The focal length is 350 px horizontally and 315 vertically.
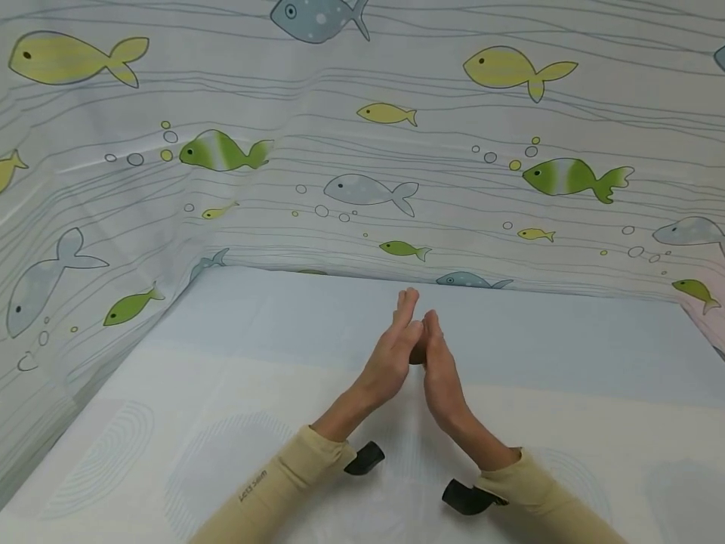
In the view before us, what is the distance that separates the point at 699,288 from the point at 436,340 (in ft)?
2.041

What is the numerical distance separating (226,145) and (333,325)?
0.371 meters

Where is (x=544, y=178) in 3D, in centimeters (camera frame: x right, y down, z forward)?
(30.1, -17.2, 55.7)

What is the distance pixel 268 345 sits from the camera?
609 mm

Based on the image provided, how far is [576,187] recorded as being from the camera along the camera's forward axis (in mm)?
561

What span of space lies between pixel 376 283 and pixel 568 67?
1.721ft

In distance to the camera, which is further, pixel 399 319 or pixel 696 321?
pixel 696 321

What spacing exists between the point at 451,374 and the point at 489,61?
462mm

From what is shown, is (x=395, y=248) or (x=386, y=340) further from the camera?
(x=395, y=248)

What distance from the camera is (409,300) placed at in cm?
45.4

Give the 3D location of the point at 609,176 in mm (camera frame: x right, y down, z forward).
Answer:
(404, -174, 541)

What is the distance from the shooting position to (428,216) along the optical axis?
648 millimetres

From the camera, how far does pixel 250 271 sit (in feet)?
2.581

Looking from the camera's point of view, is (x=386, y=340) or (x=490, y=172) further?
(x=490, y=172)

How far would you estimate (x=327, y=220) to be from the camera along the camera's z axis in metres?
0.692

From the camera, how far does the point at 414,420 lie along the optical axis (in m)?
0.491

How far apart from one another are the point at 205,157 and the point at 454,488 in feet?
2.045

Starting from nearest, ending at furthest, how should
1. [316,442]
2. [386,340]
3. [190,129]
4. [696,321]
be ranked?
1. [316,442]
2. [386,340]
3. [190,129]
4. [696,321]

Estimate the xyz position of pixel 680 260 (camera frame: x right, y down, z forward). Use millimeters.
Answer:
(612, -25, 622)

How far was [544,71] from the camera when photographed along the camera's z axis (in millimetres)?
465

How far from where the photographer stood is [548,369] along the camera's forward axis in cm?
152.1

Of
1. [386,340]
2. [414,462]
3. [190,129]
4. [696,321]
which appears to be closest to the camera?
[386,340]

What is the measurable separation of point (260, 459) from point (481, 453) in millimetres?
275
